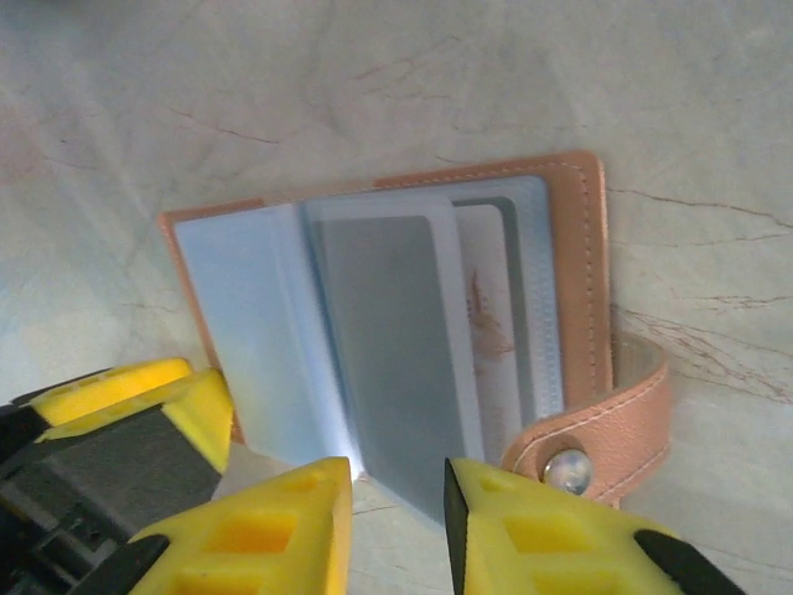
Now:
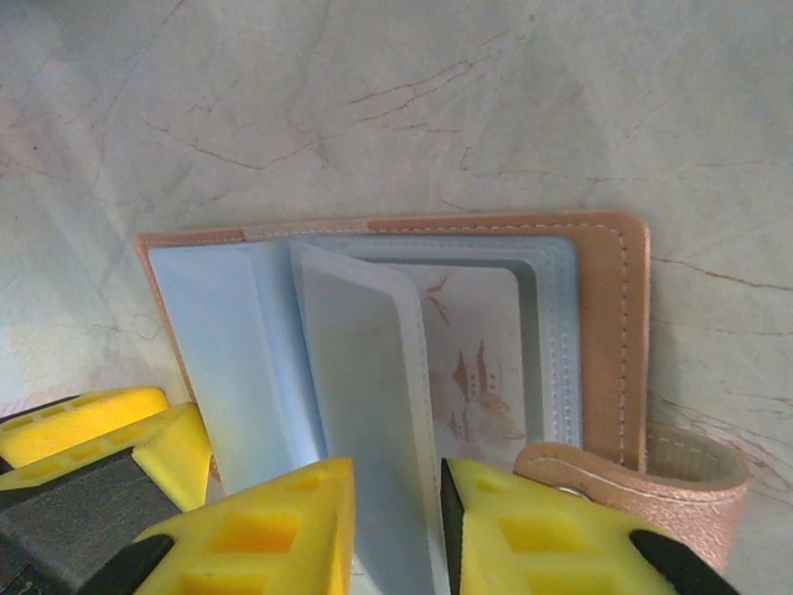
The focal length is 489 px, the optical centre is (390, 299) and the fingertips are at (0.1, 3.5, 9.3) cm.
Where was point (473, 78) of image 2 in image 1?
[460, 50]
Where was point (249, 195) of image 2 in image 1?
[267, 167]
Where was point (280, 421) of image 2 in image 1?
[302, 372]
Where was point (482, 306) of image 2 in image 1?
[474, 239]
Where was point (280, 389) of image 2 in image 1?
[302, 342]
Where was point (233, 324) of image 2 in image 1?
[257, 280]
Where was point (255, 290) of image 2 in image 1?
[277, 247]
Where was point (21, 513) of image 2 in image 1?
[70, 456]
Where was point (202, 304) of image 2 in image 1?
[228, 266]
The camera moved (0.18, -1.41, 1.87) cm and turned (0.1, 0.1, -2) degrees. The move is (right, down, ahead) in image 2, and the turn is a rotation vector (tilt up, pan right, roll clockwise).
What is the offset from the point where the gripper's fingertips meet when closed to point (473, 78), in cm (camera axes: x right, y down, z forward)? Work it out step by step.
Same point in image 1: (460, 50)
Lens distortion: small
Corrected for the turn = (460, 50) rotated by (-0.1, -0.1, 2) degrees = (468, 54)
Disparity in y = 54 - 78 = -24 px
Pixels from centre = 54 - 299 = -245 px
Depth = (focal length * move down - pixels from centre * move ahead) / disparity = (489 * (-1.41) - (-245) * 1.87) / (-24) = (-689.49 - (-458.15)) / (-24) = -231.34 / (-24) = 9.6 cm
Right of the camera = (x - centre x) * depth / focal length = (473 - 390) * 9.6 / 489 = 1.6 cm
Down from the camera = (y - centre y) * depth / focal length = (78 - 299) * 9.6 / 489 = -4.3 cm
From the fingertips = (right, down, depth) - fingertips = (1.6, -4.3, 9.6) - (0.1, 3.5, 9.3) = (1.5, -7.8, 0.3) cm
Between the fingers? no
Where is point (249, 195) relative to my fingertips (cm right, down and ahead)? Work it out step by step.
Same point in image 1: (267, 167)
Lens distortion: small
Corrected for the turn = (267, 167) rotated by (-0.1, -0.1, 2) degrees = (271, 164)
Disparity in y = 164 - 195 = -31 px
Pixels from centre = 164 - 299 = -135 px
Depth = (focal length * move down - pixels from centre * move ahead) / disparity = (489 * (-1.41) - (-135) * 1.87) / (-31) = (-689.49 - (-252.45)) / (-31) = -437.04 / (-31) = 14.1 cm
Right of the camera = (x - centre x) * depth / focal length = (249 - 390) * 14.1 / 489 = -4.1 cm
Down from the camera = (y - centre y) * depth / focal length = (195 - 299) * 14.1 / 489 = -3.0 cm
From the fingertips = (right, down, depth) - fingertips = (-4.1, -3.0, 14.1) - (0.1, 3.5, 9.3) = (-4.2, -6.5, 4.8) cm
Between the fingers? no
